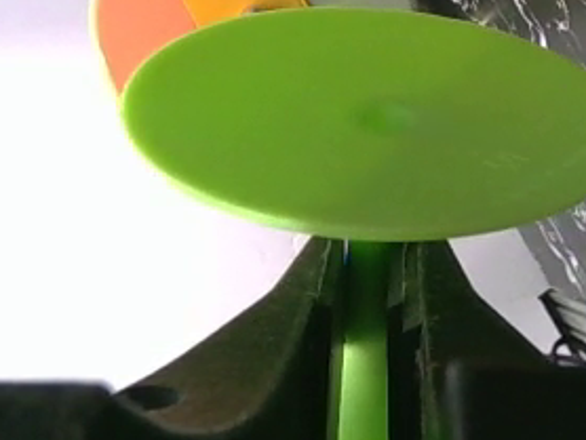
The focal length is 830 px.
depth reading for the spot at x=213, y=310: 90 centimetres.
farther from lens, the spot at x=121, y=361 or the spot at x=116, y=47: The spot at x=121, y=361.
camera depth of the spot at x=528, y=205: 10 centimetres.
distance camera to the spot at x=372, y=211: 10 centimetres.
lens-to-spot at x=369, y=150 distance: 11 centimetres.
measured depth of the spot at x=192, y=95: 12 centimetres.
